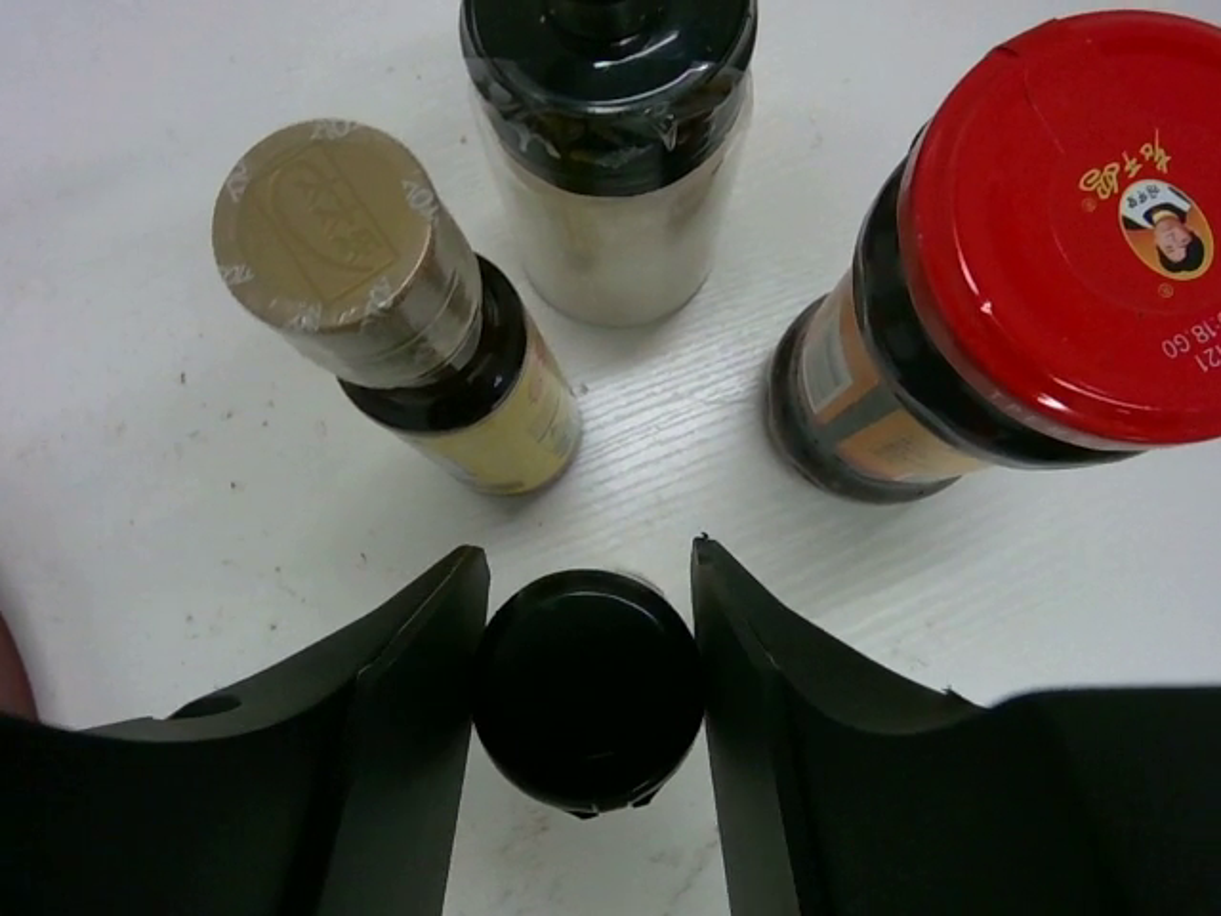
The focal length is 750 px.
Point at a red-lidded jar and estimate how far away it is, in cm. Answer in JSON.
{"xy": [1023, 313], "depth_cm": 10.5}
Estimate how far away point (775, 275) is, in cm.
24.5
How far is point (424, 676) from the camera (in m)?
0.100
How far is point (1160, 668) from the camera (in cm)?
22.7
